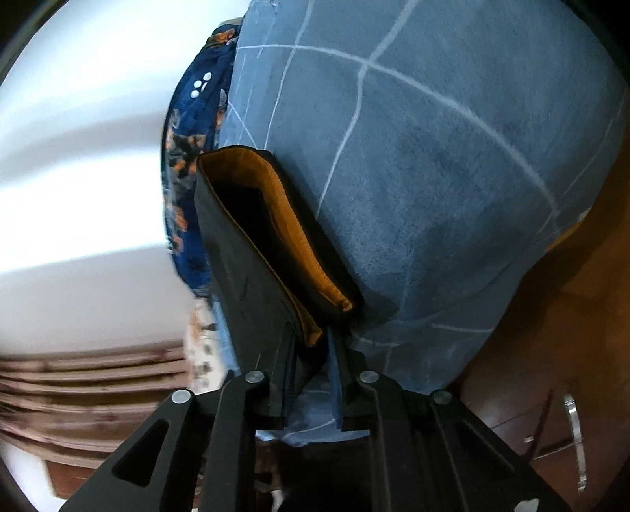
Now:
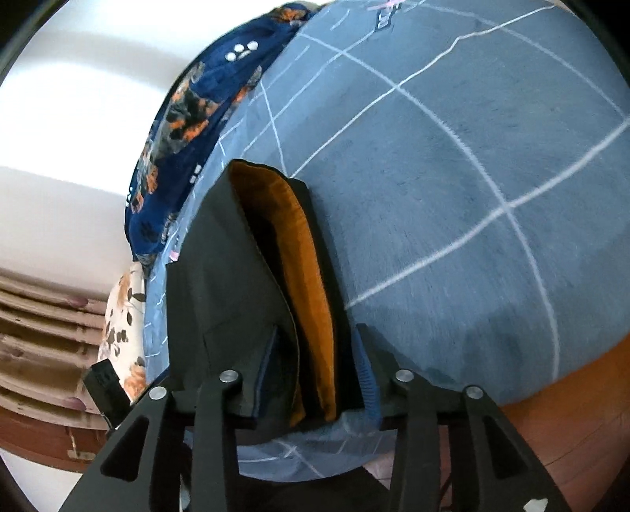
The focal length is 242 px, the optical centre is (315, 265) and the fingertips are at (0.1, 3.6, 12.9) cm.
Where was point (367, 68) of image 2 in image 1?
[277, 46]
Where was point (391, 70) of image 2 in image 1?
[289, 37]
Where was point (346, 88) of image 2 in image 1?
[271, 68]
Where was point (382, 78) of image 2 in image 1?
[286, 47]
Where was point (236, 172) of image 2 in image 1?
[207, 164]
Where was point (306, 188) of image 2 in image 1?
[271, 153]
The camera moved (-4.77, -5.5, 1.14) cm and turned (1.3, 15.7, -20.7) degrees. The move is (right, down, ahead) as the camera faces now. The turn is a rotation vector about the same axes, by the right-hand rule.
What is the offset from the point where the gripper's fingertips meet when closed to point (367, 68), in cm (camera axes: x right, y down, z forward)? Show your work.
Match in image 1: (277, 46)
Lens distortion: large, but it has little effect on this depth
With the camera's turn undone = (277, 46) rotated by (-1.3, -15.7, 20.7) degrees = (291, 37)
Parallax in x = 291 - 367 = -76 px
Pixels from centre = 291 - 315 = -24 px
Depth = (focal length * move right - pixels from centre * move ahead) / parallax = (242 * (-4.77) - (-24) * 1.14) / (-76) = (-1154.34 - (-27.36)) / (-76) = -1126.98 / (-76) = 14.8 cm
Right of the camera ≈ 4.3 cm
Down from the camera ≈ -16.4 cm
Offset = (right, down, depth) - fingertips = (4.3, -16.4, 14.8) - (0.1, 3.6, 12.9) = (4.2, -20.0, 1.9) cm
If I closed now, would that point be between the fingertips? no
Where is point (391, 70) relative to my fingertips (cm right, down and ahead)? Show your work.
Match in image 1: (289, 37)
Lens distortion: large, but it has little effect on this depth
With the camera's turn undone = (289, 37) rotated by (-1.3, -15.7, 20.7) degrees = (305, 36)
Parallax in x = 305 - 391 = -86 px
Pixels from centre = 305 - 315 = -10 px
Depth = (focal length * move right - pixels from centre * move ahead) / parallax = (242 * (-4.77) - (-10) * 1.14) / (-86) = (-1154.34 - (-11.4)) / (-86) = -1142.94 / (-86) = 13.3 cm
Right of the camera ≈ 5.8 cm
Down from the camera ≈ -14.9 cm
Offset = (right, down, depth) - fingertips = (5.8, -14.9, 13.3) - (0.1, 3.6, 12.9) = (5.7, -18.5, 0.4) cm
If I closed now, would that point be between the fingertips? no
